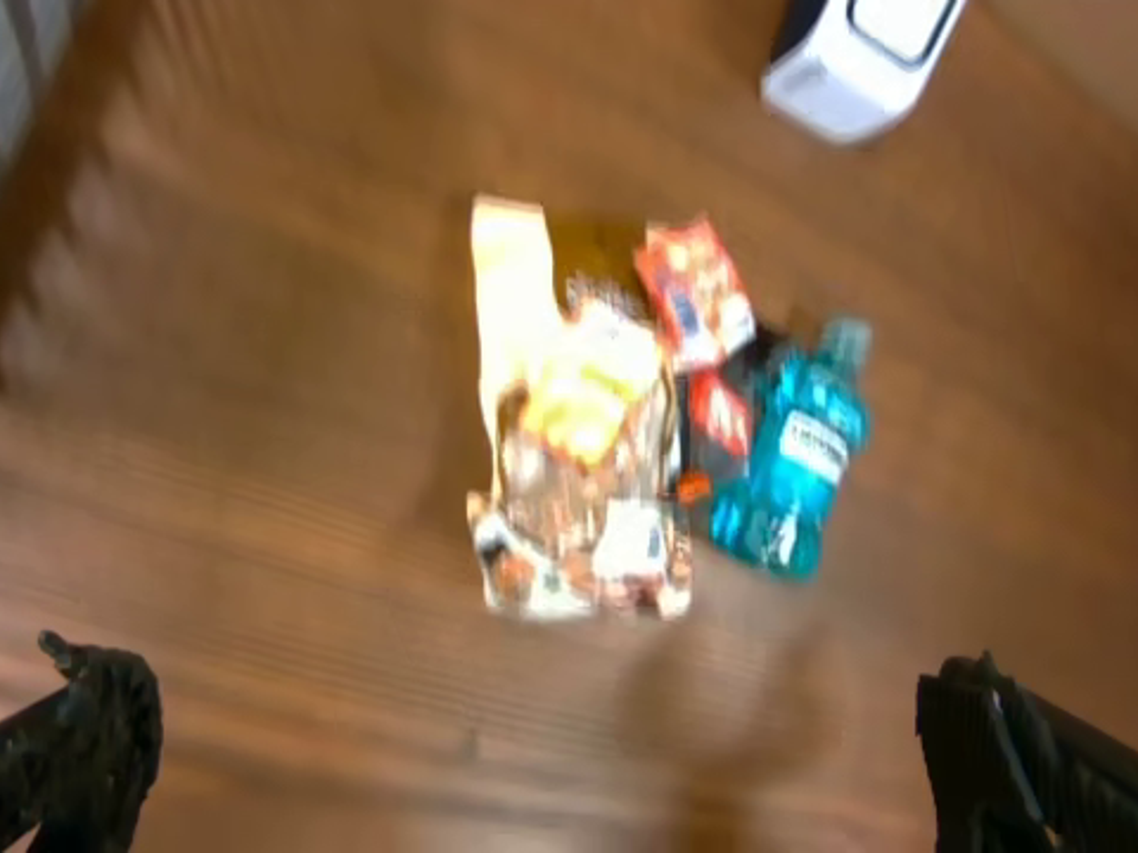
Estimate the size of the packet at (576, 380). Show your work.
Real size: about 22.3 cm
Endpoints: (573, 221), (581, 615)
Size in pixels = sqrt((581 - 573)^2 + (615 - 221)^2) = 394 px
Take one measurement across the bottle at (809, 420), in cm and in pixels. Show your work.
Real size: about 17.5 cm
Endpoints: (753, 563), (849, 318)
Size in pixels = sqrt((849 - 753)^2 + (563 - 318)^2) = 263 px
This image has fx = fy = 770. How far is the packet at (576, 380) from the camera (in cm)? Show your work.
Depth = focal length * real size / size in pixels = 770 * 22.3 / 394 = 43.6 cm
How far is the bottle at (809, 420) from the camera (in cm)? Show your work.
Depth = focal length * real size / size in pixels = 770 * 17.5 / 263 = 51.2 cm
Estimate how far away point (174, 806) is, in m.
0.367
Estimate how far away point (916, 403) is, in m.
0.572
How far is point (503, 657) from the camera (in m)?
0.437
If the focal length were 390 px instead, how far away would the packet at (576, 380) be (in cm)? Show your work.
Depth = focal length * real size / size in pixels = 390 * 22.3 / 394 = 22.1 cm
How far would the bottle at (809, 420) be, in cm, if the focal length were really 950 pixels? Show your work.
Depth = focal length * real size / size in pixels = 950 * 17.5 / 263 = 63.2 cm
